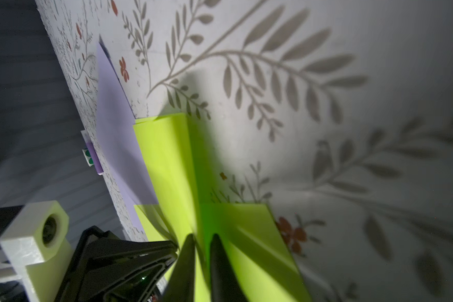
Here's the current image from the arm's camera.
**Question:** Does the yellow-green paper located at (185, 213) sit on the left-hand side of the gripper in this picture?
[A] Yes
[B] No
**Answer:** A

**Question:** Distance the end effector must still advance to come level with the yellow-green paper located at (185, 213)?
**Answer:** 0.015 m

